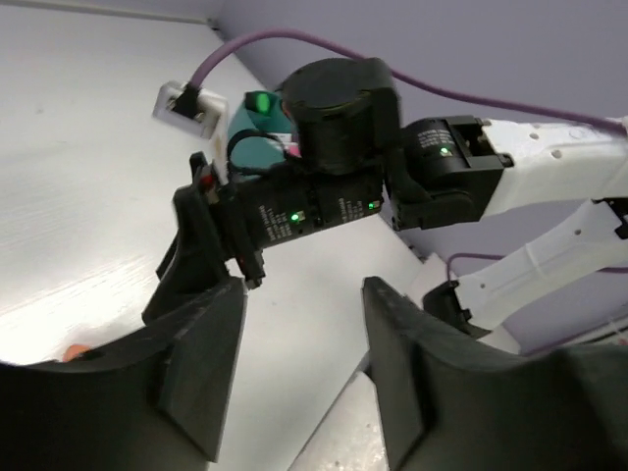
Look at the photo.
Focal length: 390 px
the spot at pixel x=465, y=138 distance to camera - 0.29 metres
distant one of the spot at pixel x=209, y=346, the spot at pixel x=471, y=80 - the spot at pixel x=471, y=80
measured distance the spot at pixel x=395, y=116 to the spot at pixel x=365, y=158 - 0.03 metres
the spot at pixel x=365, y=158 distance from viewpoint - 0.25 metres
